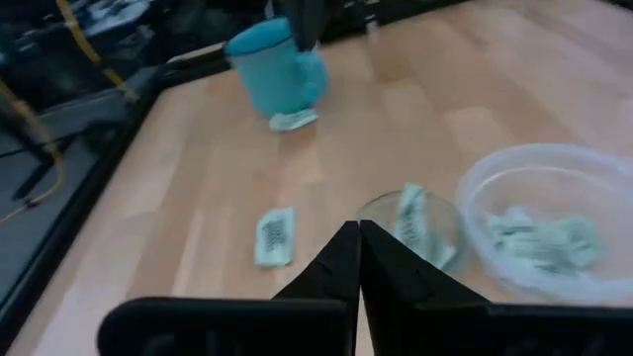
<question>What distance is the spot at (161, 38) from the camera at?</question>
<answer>Maybe 192.0 centimeters.</answer>
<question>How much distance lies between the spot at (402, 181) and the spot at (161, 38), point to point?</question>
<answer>My estimate is 210.9 centimeters.</answer>
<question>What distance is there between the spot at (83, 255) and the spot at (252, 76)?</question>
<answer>Around 27.0 centimeters.</answer>
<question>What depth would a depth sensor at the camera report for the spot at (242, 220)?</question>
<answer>Looks like 31.2 centimeters.</answer>
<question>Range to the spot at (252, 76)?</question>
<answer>I'd say 38.9 centimeters.</answer>
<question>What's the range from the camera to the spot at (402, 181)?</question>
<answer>29.7 centimeters, roughly.</answer>
